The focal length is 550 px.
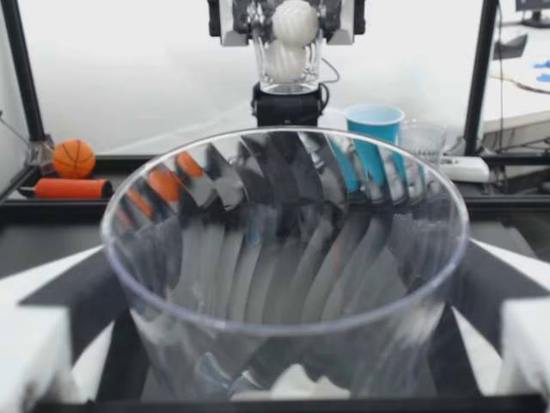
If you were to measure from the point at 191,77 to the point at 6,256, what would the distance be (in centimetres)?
49.4

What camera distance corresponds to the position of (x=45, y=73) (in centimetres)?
90.6

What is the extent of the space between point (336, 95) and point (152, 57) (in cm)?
34.3

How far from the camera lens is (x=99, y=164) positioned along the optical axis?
37.05 inches

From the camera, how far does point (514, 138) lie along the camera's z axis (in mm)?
1143

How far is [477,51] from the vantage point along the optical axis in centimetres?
88.8

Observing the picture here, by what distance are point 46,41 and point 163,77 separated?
207 millimetres

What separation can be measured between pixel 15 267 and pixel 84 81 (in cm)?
39.8

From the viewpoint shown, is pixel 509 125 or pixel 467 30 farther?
pixel 509 125

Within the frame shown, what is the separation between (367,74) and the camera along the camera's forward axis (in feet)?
3.259

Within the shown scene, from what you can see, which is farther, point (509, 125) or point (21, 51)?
point (509, 125)

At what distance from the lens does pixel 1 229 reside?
753 millimetres

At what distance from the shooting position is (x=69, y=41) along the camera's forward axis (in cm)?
90.5

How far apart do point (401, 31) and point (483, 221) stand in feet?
1.209

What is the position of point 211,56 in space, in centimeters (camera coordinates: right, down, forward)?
(-15.2, -27.8, 103.8)

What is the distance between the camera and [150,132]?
104.7cm

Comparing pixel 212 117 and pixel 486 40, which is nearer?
pixel 486 40

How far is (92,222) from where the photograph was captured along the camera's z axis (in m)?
0.778

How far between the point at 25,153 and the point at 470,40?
0.773 m

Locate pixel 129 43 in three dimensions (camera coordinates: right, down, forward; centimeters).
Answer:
(-28.4, -28.0, 95.7)

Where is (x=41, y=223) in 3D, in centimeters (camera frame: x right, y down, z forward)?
(-35.3, 2.8, 77.3)
